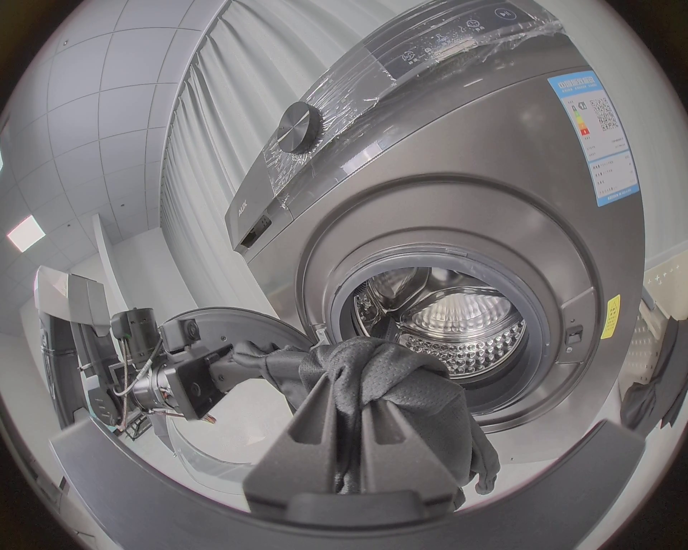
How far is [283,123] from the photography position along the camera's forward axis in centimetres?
17.4

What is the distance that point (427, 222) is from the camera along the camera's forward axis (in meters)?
0.169

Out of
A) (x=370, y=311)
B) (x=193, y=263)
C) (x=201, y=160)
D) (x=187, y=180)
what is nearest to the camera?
(x=370, y=311)

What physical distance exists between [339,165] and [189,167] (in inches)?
80.01

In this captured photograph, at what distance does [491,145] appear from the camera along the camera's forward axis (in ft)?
0.337

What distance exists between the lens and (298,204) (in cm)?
22.7

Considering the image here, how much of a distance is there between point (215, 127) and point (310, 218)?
1.467m

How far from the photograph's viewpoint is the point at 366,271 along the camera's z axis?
0.227 meters

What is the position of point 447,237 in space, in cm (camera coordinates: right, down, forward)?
(10.1, -3.6, 16.6)

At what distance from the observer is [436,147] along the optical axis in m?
0.126

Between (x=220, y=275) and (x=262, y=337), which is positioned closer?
(x=262, y=337)

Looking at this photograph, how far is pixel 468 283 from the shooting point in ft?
1.431

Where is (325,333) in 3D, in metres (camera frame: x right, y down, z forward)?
(-0.037, 0.113, 0.346)

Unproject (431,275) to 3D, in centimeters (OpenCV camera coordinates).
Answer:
(23.8, 0.2, 47.8)

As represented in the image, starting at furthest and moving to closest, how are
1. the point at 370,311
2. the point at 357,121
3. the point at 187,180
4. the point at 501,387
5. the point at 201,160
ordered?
the point at 187,180
the point at 201,160
the point at 370,311
the point at 501,387
the point at 357,121

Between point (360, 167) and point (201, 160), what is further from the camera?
point (201, 160)

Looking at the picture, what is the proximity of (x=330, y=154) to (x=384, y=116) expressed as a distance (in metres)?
0.066

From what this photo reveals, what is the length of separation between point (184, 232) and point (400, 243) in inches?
106.09

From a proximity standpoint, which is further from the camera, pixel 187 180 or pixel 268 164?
pixel 187 180

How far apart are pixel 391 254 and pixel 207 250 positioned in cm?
205.4

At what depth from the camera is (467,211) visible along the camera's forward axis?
0.143 meters

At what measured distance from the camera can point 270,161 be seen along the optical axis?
0.728ft

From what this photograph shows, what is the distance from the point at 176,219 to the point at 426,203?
2.920 m
